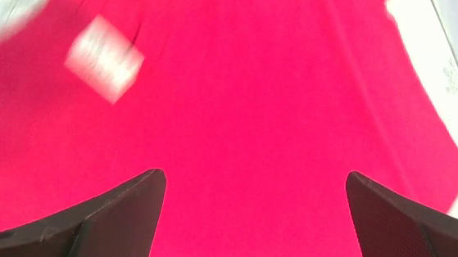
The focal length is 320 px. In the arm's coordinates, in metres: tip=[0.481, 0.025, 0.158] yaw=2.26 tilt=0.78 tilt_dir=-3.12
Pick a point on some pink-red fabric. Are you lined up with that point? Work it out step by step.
Pink-red fabric: pixel (277, 86)
Going straight down, the gripper lands at: (163, 117)
Offset right in the image ≈ 0.112 m
Offset up in the image ≈ 0.019 m
Image right, in the arm's axes = (cos(yaw), sin(yaw)) = (cos(2.26), sin(2.26)) = (-0.636, 0.772)
Image up, in the arm's axes = (-sin(yaw), cos(yaw)) = (-0.772, -0.636)
Move = offset right * image right + offset up * image up = 0.112 * (-0.636, 0.772) + 0.019 * (-0.772, -0.636) = (-0.086, 0.074) m
New position = tip + move = (0.481, 0.025) + (-0.086, 0.074) = (0.395, 0.099) m
Distance to move = sqrt((-0.086)^2 + 0.074^2) = 0.113 m
Lined up (within 0.02 m)? 0.113 >= 0.02, so no
